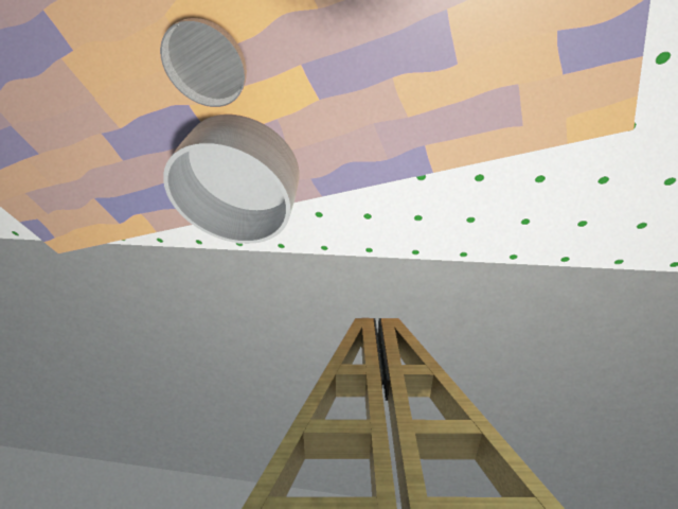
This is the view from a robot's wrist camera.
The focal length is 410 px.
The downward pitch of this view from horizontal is 41 deg.
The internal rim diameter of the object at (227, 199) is 0.094 m.
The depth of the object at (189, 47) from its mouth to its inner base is 0.008 m.
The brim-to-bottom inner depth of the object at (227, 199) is 0.038 m.
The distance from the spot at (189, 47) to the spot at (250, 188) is 0.119 m.
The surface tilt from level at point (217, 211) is 87 deg.
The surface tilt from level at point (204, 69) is 0 deg.
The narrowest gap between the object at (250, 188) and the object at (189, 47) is 0.011 m.
